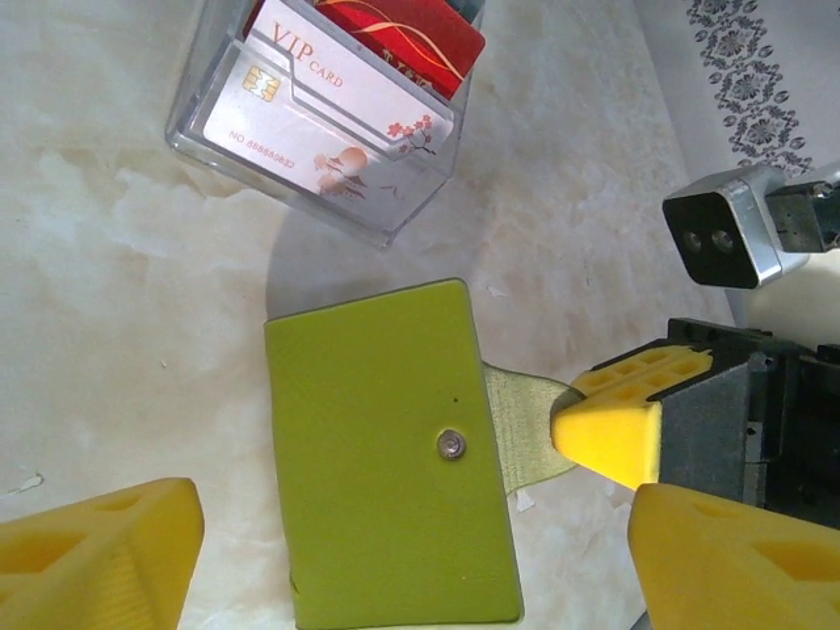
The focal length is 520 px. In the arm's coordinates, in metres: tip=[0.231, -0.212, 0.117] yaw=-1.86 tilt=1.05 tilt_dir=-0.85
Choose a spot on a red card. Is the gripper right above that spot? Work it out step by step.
Red card: at (418, 36)
Where the gripper would land: (194, 511)
Gap right in the picture ≈ 0.039 m
Gap up in the picture ≈ 0.186 m
Picture right, in the arm's axes = (cos(yaw), sin(yaw)) = (cos(-1.86), sin(-1.86)) = (-0.285, -0.958)
Picture up, in the arm's axes = (-sin(yaw), cos(yaw)) = (0.958, -0.285)
Move = gap right · picture right + gap up · picture up = 0.039 · (-0.285, -0.958) + 0.186 · (0.958, -0.285) = (0.167, -0.090) m
Target = tip + move = (0.231, -0.212) + (0.167, -0.090) = (0.398, -0.302) m
Distance to move = √(0.167² + (-0.090)²) = 0.190 m
Lined up (within 0.02 m)? 0.190 ≥ 0.02, so no
